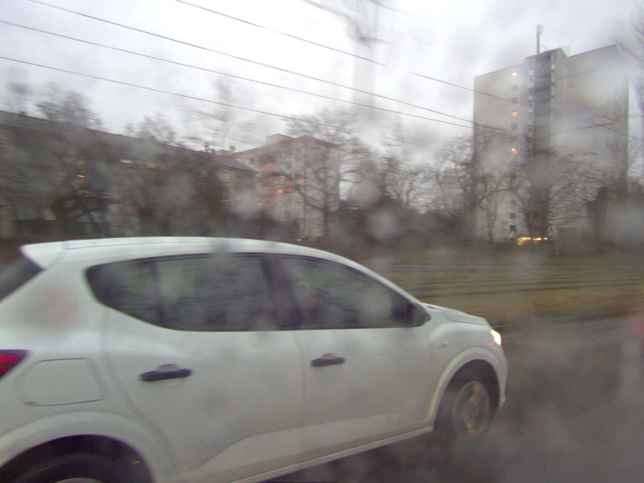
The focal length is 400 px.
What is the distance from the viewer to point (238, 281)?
7.05 feet

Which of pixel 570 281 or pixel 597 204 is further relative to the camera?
pixel 597 204

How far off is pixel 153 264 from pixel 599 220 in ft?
225

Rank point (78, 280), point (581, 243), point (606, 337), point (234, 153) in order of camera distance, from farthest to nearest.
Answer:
point (581, 243), point (234, 153), point (606, 337), point (78, 280)

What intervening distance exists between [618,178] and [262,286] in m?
36.9

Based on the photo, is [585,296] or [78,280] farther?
[585,296]

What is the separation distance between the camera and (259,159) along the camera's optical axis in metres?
16.2

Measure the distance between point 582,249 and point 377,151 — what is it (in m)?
51.4

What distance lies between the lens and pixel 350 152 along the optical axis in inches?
268

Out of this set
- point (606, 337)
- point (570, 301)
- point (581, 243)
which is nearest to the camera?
point (606, 337)

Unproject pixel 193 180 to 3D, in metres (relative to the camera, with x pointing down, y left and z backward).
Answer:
(-5.22, 11.36, -34.45)

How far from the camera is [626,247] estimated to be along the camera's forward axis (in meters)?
54.5

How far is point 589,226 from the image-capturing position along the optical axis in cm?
5802

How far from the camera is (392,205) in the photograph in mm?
41710

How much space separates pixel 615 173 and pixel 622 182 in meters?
1.33

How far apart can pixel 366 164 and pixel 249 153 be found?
9.89 m

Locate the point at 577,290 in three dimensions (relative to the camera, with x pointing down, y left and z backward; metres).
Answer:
(1.43, -7.78, -12.58)

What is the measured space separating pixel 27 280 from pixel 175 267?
2.10 feet

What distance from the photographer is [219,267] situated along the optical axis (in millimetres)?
2124

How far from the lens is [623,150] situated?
31134 mm

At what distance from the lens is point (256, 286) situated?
2188 millimetres

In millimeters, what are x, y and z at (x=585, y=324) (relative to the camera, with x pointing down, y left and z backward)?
(1518, -4980, -7808)

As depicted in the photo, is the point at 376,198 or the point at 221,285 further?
the point at 376,198
